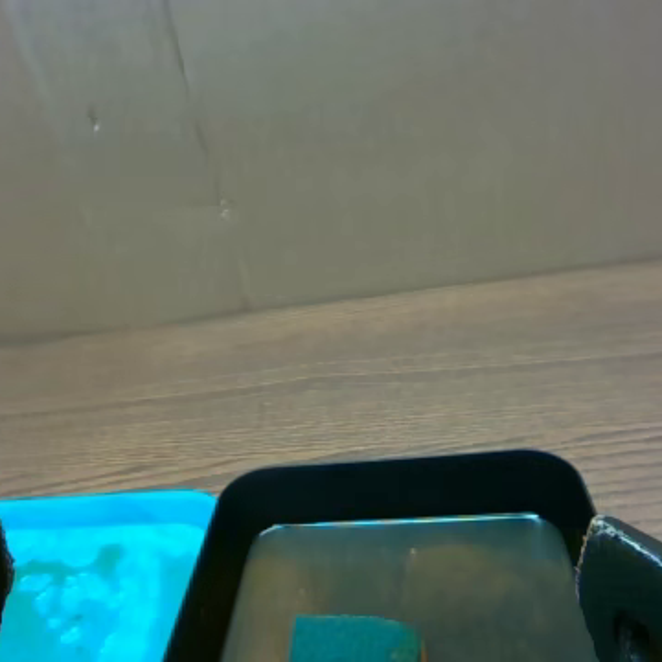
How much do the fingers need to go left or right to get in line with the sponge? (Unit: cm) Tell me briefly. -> 3.1 centimetres right, roughly.
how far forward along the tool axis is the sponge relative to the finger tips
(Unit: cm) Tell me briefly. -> Around 9.9 centimetres to go.
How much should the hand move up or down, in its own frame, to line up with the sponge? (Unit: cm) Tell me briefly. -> Go 14.6 centimetres down.
